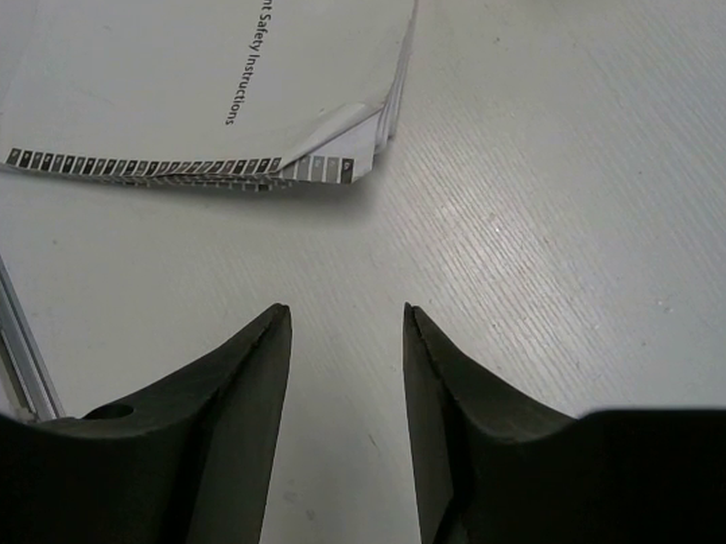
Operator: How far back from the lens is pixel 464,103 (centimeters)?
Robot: 31.7
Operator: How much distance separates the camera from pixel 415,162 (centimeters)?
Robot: 31.5
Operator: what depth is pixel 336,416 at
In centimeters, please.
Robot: 29.8
